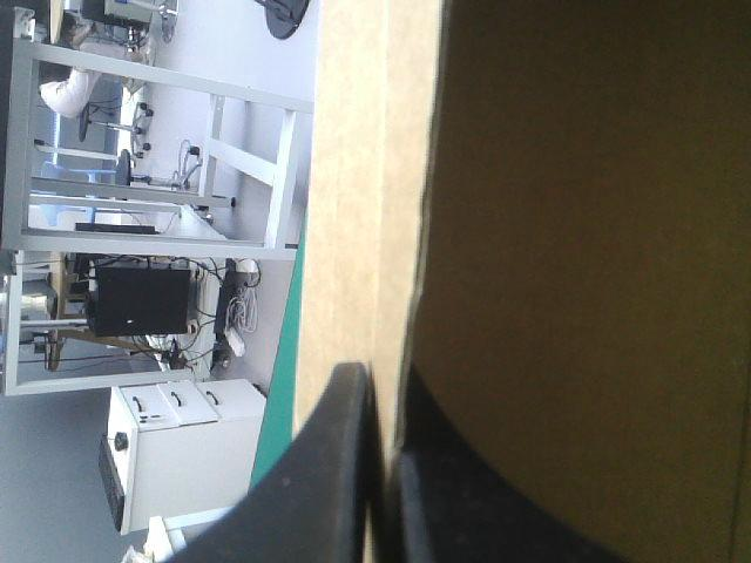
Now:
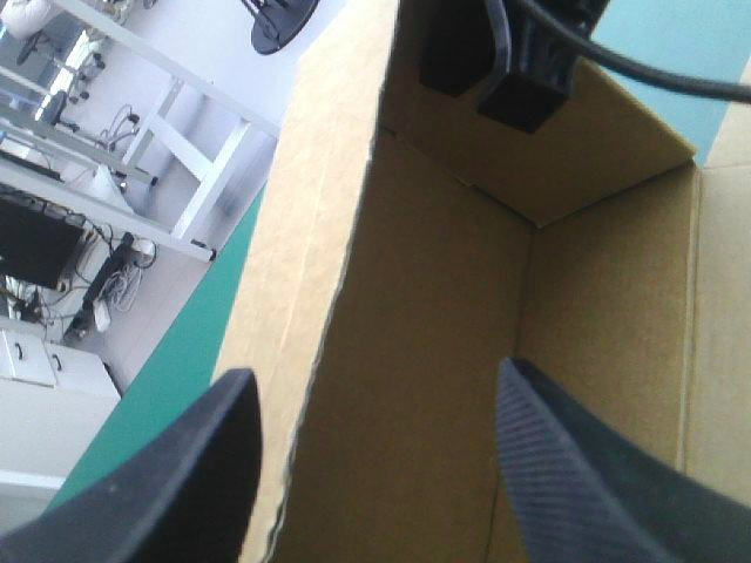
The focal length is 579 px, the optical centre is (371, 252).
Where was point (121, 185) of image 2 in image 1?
[207, 218]
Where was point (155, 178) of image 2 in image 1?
[233, 199]
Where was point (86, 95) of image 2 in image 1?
[148, 146]
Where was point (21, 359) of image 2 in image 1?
[181, 405]
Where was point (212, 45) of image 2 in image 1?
[236, 50]
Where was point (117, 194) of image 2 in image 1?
[207, 226]
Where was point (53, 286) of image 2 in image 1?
[185, 331]
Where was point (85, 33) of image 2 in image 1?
[125, 88]
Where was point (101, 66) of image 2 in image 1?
[150, 113]
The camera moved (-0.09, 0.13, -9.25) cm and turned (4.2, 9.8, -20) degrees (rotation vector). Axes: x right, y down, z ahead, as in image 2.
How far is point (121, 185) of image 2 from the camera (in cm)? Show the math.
Match in image 1: (207, 218)
Lens distortion: small
With the camera's turn undone = (207, 218) rotated by (-4.2, -9.8, 20) degrees = (113, 184)
Parallax in x = 113 - 121 = -8 px, too small to triangulate
Depth by eye ≈ 265.5 cm
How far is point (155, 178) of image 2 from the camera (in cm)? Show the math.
Match in image 1: (233, 199)
Lens distortion: small
With the camera's turn undone = (233, 199) rotated by (-4.2, -9.8, 20) degrees = (147, 175)
Parallax in x = 147 - 155 = -8 px, too small to triangulate
Depth by eye ≈ 244.5 cm
